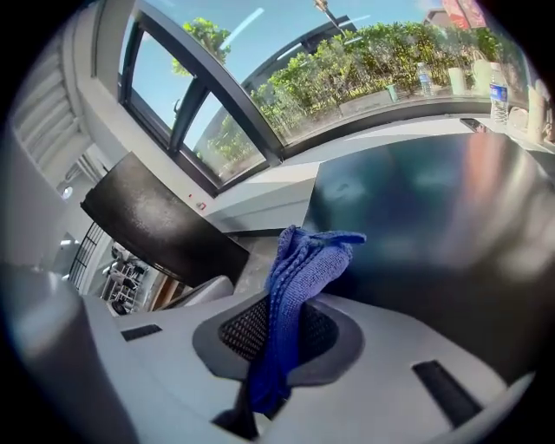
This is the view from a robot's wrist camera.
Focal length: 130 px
At what distance from the camera does the point at (207, 296) appear? A rough figure will do. Answer in a sentence.
As far as I can tell, the point at (207, 296) is 99 millimetres from the camera.
Ranking the point at (277, 206) and the point at (167, 297) by distance from the camera, which comes out farther? Answer in a sentence.
Between the point at (167, 297) and the point at (277, 206), the one that lies farther from the camera is the point at (167, 297).
Tell me the distance between the camera and the point at (230, 200). A rough figure will do. Answer in a sentence.
As far as I can tell, the point at (230, 200) is 872 millimetres from the camera.
Compare the point at (254, 247) with the point at (318, 224): which one is closer to the camera? Answer in a sentence.
For the point at (254, 247) versus the point at (318, 224), closer to the camera is the point at (318, 224).
Depth of the point at (239, 235) from the viewer? A rough figure will do. Answer in a sentence.
The distance from the camera to the point at (239, 235) is 1258 millimetres.
how far between the point at (207, 296) and the point at (167, 297)
A rough figure will do. Answer in a sentence.
The vector from the point at (207, 296) to the point at (167, 297) has a length of 2011 millimetres.
